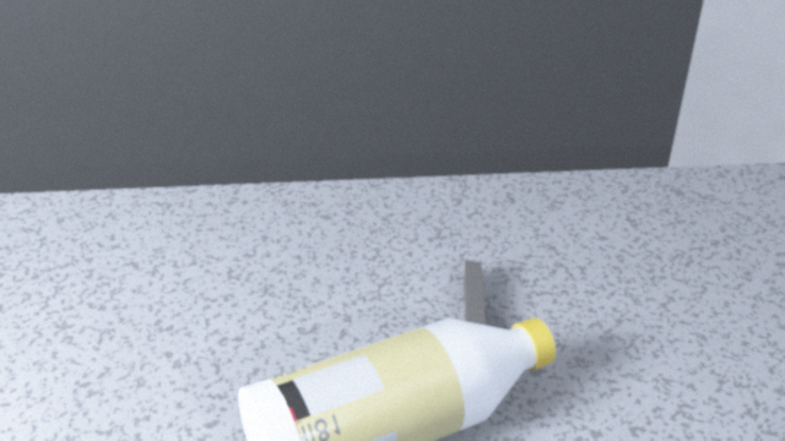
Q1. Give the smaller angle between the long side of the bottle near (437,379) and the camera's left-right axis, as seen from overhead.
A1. about 27 deg

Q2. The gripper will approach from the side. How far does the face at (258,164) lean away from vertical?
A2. about 0 deg

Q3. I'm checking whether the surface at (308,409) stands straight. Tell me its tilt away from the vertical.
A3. about 65 deg

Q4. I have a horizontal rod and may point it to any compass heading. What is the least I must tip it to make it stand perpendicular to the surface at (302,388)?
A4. about 88 deg

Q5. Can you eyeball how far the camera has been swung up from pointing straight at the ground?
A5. about 55 deg

